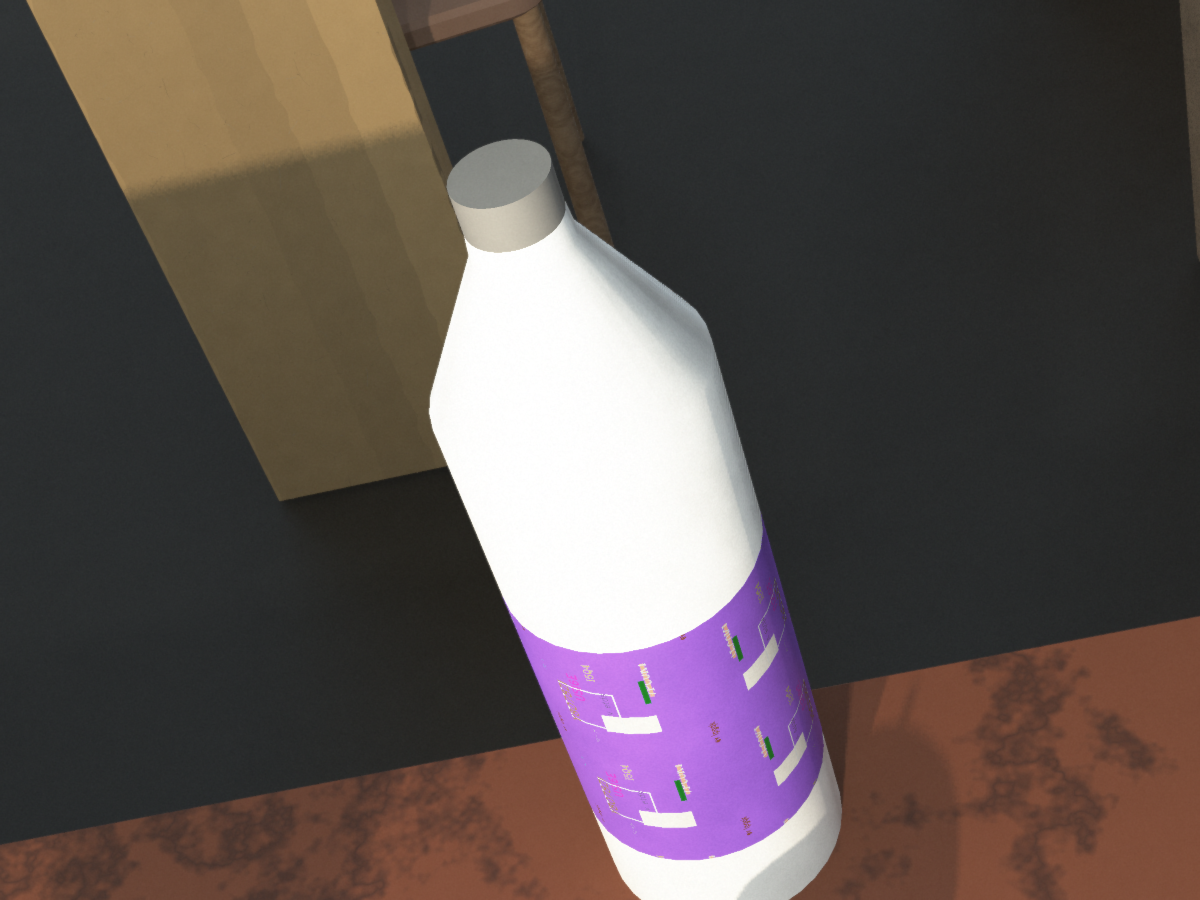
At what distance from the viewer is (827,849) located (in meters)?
0.786

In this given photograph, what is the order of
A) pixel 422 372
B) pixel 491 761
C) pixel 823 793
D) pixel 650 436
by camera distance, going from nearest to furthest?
1. pixel 650 436
2. pixel 823 793
3. pixel 491 761
4. pixel 422 372

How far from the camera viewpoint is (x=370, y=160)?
2012mm

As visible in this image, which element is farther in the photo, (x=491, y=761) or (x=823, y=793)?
(x=491, y=761)

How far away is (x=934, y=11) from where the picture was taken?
8.712ft

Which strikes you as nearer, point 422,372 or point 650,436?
point 650,436

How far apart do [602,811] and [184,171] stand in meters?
1.365

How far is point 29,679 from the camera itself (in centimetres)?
222.5

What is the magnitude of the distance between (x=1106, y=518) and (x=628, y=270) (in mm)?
1478

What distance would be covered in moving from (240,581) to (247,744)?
22.0 centimetres

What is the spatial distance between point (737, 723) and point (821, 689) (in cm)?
13.9

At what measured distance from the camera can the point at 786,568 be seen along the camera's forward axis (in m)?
2.080

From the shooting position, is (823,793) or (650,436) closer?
(650,436)

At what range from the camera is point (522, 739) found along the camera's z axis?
2.011 meters

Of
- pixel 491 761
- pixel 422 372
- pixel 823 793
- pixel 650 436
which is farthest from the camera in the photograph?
pixel 422 372

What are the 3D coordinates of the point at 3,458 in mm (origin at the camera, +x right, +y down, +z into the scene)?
(-683, 10, 2487)

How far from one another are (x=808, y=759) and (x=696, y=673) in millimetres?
87

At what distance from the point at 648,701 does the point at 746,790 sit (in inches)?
2.50

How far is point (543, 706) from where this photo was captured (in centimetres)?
203.3

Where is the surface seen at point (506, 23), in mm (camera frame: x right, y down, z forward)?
(-123, -563, 2870)

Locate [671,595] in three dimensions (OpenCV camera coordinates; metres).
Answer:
(0.022, 0.044, 0.662)

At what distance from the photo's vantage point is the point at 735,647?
69.1cm

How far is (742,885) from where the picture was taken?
766 millimetres
